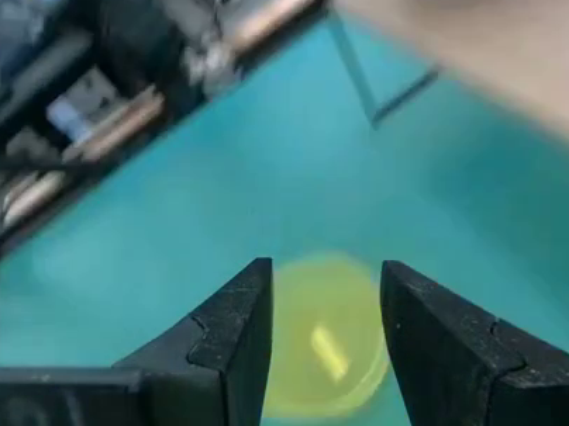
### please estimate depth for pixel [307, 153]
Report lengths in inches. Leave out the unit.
20.9

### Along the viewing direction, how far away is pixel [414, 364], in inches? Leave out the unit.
3.3

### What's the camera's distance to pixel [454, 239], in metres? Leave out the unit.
0.388

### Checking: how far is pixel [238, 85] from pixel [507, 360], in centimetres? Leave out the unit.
66.7

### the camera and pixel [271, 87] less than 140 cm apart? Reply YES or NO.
YES

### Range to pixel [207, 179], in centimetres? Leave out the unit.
58.3

